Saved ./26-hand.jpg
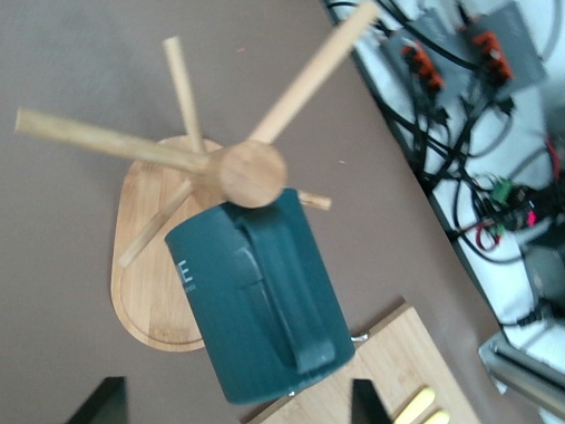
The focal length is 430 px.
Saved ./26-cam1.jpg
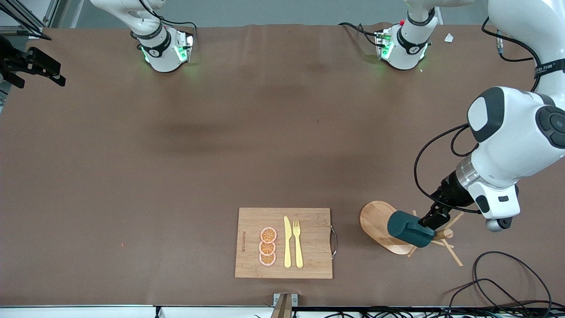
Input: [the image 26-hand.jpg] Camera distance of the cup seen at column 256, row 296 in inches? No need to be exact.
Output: Depth: 8 inches.
